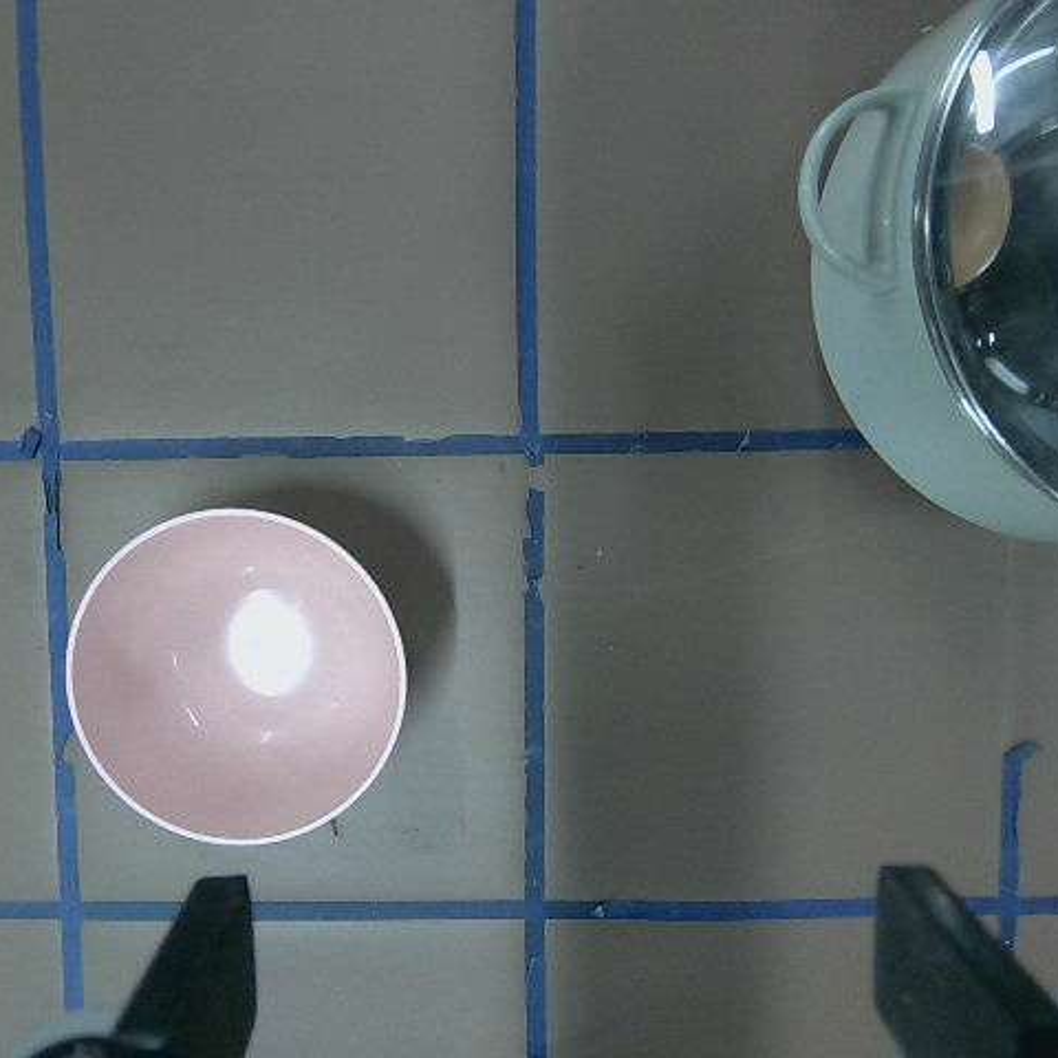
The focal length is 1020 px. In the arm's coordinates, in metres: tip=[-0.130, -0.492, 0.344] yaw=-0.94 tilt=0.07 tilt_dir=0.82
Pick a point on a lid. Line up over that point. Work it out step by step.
Lid: at (1048, 241)
Spot straight below the gripper: (518, 620)
Error right in the image ≈ 0.231 m
Error up in the image ≈ 0.168 m
Image right, in the arm's axes = (cos(yaw), sin(yaw)) = (cos(-0.94), sin(-0.94)) = (0.590, -0.808)
Image up, in the arm's axes = (-sin(yaw), cos(yaw)) = (0.808, 0.590)
Move = error right · image right + error up · image up = 0.231 · (0.590, -0.808) + 0.168 · (0.808, 0.590) = (0.272, -0.088) m
Target = tip + move = (-0.130, -0.492) + (0.272, -0.088) = (0.142, -0.580) m
Length of the move = √(0.272² + (-0.088)²) = 0.286 m
Lined up already (within 0.02 m)? 0.286 ≥ 0.02, so no
